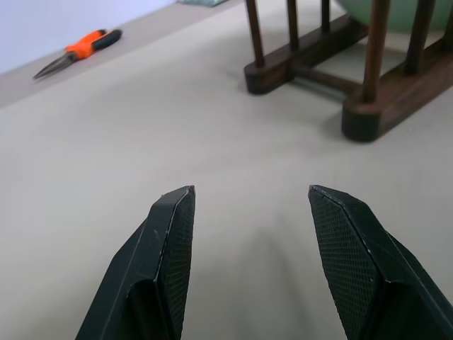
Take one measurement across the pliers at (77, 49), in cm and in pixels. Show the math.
True size ≈ 13.3 cm
Opposite edges: (40, 70), (117, 29)
Apparent size = √((117 - 40)² + (70 - 29)²) = 87 px
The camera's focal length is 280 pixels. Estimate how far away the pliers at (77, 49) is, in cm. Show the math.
Distance from the camera = focal length × true size / apparent size = 280 × 13.3 / 87 = 42.8 cm
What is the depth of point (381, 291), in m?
0.060
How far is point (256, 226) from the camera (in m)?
0.126
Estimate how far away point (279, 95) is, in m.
0.215
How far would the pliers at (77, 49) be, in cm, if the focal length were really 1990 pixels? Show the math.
Distance from the camera = focal length × true size / apparent size = 1990 × 13.3 / 87 = 304.2 cm
